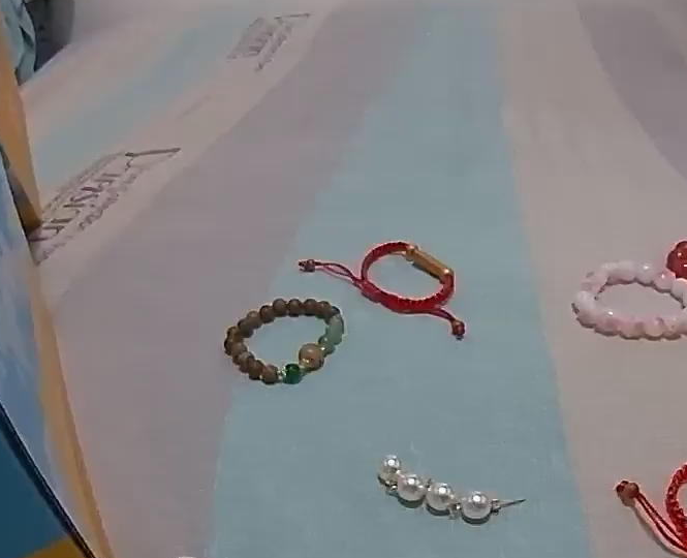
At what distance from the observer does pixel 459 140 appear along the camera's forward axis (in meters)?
0.571

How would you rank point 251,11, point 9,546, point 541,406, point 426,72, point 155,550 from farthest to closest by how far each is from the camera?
point 251,11
point 426,72
point 541,406
point 155,550
point 9,546

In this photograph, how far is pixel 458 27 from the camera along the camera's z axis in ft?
3.233

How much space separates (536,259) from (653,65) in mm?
641

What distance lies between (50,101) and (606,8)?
3.217 feet

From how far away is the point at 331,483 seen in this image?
0.241m

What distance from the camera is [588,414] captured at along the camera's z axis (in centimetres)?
25.2

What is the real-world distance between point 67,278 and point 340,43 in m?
0.670

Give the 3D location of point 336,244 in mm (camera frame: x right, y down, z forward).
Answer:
(-5, -22, 404)

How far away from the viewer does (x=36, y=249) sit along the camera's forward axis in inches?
18.54

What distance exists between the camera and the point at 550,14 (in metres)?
1.030

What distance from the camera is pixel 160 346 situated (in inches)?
13.05

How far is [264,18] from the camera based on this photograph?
1122mm

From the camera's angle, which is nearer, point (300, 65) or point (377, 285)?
point (377, 285)

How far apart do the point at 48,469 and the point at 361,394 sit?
0.147m

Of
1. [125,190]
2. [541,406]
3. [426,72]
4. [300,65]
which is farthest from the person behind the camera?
[300,65]

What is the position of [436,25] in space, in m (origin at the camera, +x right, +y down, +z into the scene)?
(0.137, -0.433, 1.009)

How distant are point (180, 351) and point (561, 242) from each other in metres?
0.237

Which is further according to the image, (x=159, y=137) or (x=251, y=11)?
(x=251, y=11)

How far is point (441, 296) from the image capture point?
1.081ft

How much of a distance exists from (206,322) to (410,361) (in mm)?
119

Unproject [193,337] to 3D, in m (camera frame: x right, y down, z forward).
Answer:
(-0.081, 0.029, 0.333)

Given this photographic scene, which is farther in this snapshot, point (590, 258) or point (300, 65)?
point (300, 65)
